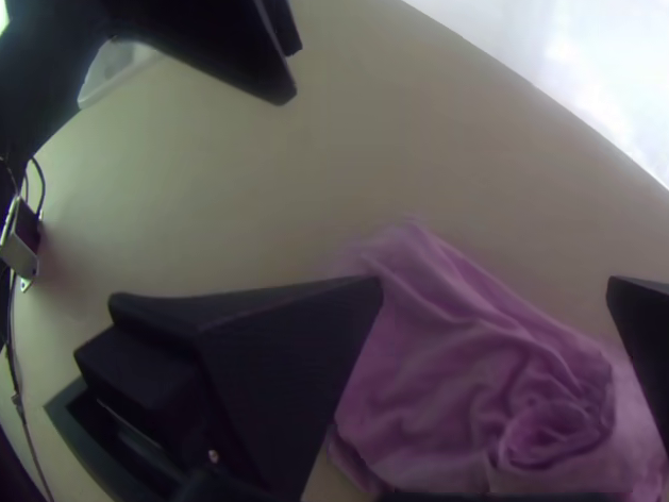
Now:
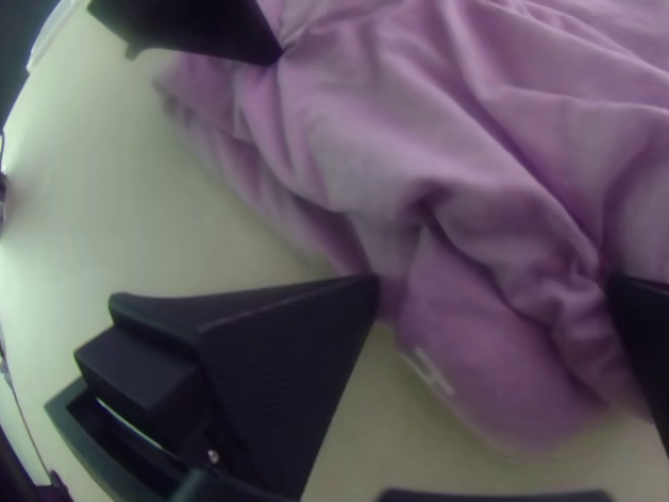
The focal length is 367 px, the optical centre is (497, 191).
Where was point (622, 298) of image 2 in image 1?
on the gripper
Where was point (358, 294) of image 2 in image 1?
on the gripper
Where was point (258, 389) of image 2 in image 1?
on the gripper
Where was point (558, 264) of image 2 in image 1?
out of view
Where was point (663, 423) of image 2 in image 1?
on the gripper
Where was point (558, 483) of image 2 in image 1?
out of view
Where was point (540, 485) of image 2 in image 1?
out of view
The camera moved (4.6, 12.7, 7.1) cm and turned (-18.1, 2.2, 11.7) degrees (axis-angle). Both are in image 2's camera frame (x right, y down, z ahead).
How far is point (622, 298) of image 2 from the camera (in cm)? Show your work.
Same point in image 1: it moves with the camera, so can't triangulate
Estimated depth ≈ 9.1 cm
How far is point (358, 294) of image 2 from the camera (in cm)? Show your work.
Same point in image 1: it moves with the camera, so can't triangulate
Estimated depth ≈ 8.9 cm
